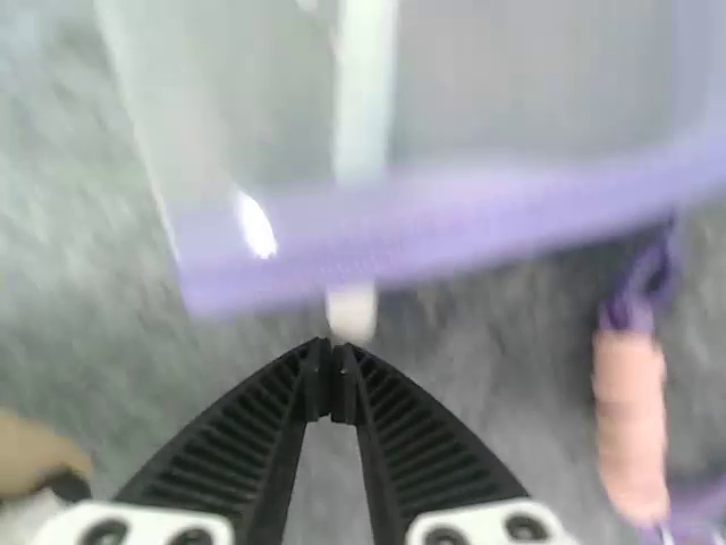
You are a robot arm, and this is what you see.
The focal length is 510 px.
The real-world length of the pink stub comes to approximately 5 centimetres.
